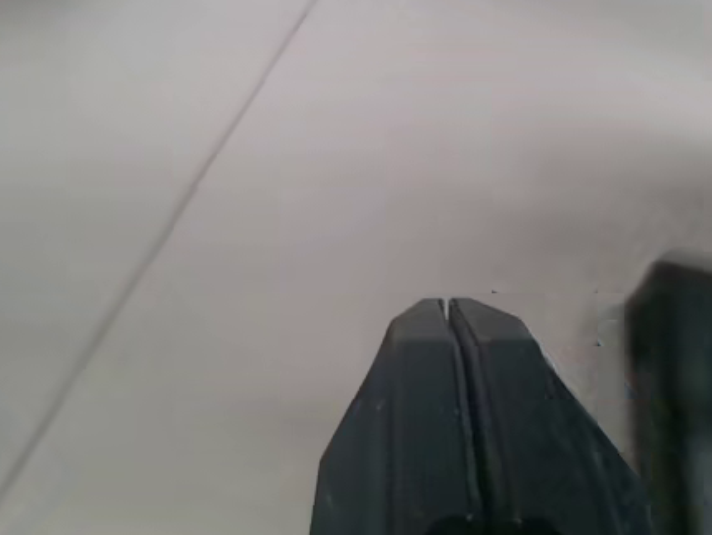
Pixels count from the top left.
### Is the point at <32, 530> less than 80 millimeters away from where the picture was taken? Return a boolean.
False

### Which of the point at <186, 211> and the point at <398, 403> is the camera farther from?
The point at <186, 211>.

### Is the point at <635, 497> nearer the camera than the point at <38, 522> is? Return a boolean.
True

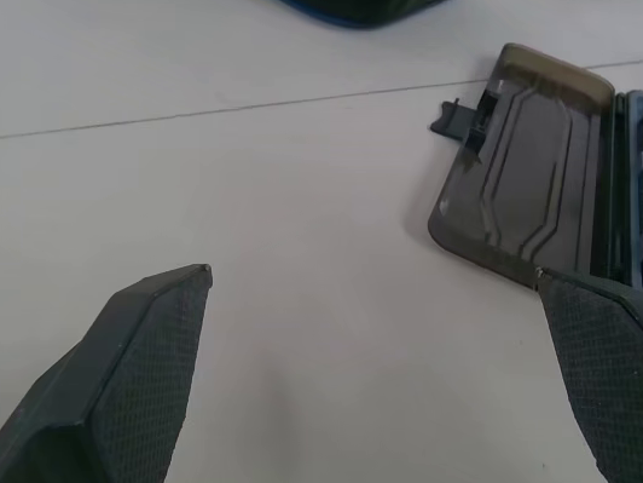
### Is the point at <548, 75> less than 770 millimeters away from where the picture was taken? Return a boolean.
True

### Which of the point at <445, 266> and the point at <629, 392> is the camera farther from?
The point at <445, 266>.

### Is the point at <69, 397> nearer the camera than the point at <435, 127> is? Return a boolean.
True

